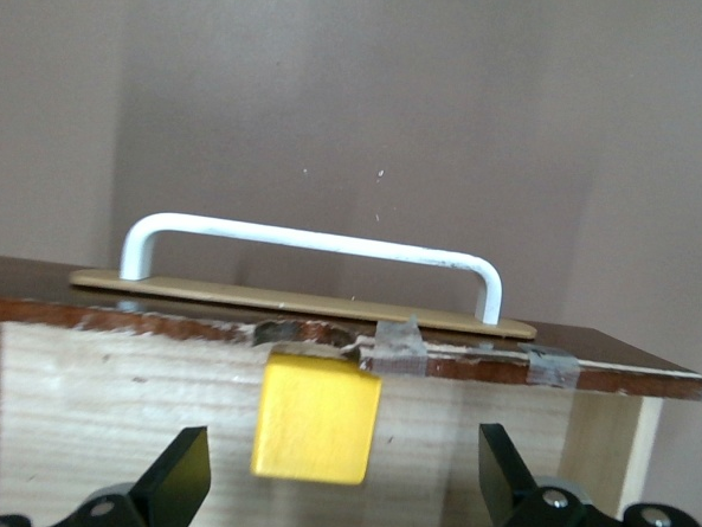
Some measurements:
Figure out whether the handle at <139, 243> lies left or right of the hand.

Should be left.

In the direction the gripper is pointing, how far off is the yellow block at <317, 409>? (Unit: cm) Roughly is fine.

About 2 centimetres, forward only.

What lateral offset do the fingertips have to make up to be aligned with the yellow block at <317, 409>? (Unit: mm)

From here, 12 millimetres left.

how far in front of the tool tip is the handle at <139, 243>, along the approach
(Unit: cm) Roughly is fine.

3 centimetres more.

